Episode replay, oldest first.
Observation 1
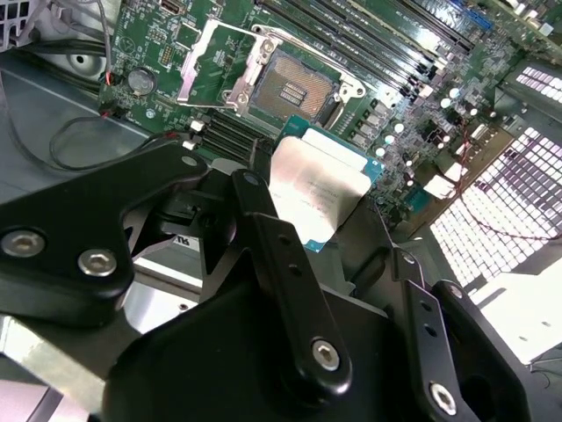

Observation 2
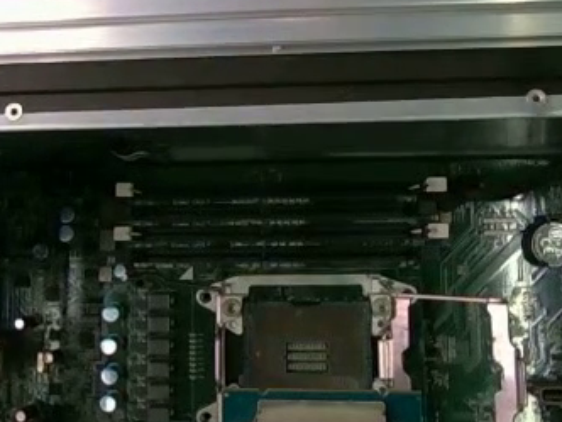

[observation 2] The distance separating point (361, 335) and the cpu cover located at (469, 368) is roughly 52 millimetres.
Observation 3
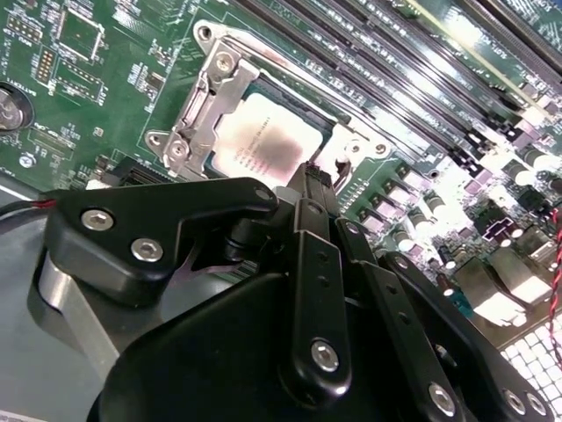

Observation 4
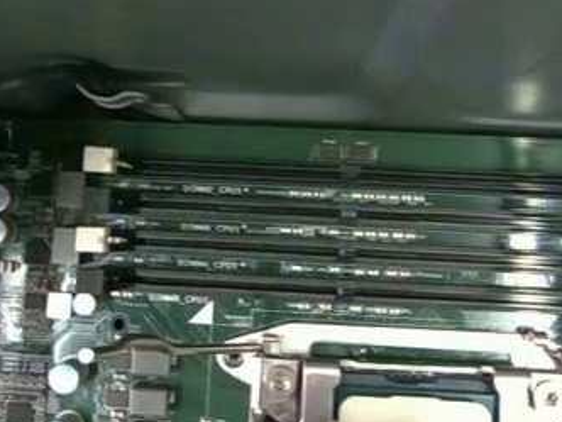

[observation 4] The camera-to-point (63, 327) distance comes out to 184 millimetres.
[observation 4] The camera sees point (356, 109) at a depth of 173 millimetres.
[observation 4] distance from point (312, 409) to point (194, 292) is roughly 43 millimetres
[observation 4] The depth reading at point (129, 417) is 181 millimetres.
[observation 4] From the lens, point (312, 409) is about 175 millimetres away.
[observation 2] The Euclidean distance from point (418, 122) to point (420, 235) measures 145 millimetres.
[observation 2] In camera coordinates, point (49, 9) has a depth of 347 millimetres.
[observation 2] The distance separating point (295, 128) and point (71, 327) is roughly 191 millimetres.
